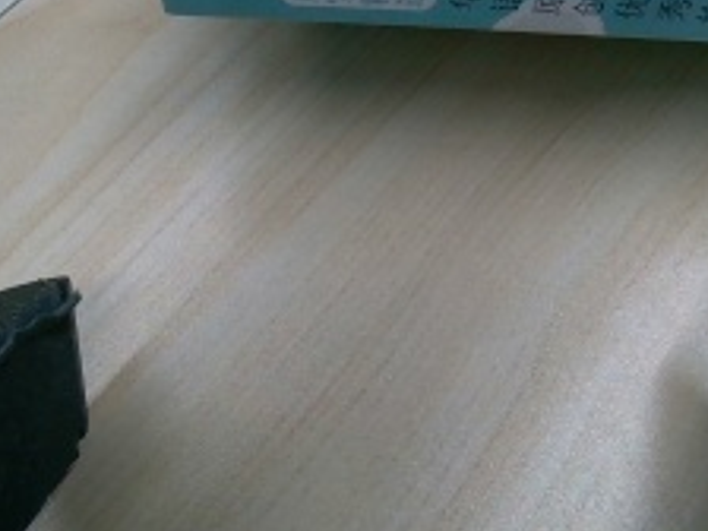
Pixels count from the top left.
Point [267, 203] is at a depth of 11.3 centimetres.
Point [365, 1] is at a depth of 8.9 centimetres.
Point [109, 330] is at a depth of 10.3 centimetres.
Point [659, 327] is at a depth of 10.3 centimetres.
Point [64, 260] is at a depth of 10.8 centimetres.
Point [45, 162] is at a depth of 11.7 centimetres.
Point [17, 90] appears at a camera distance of 12.3 centimetres.
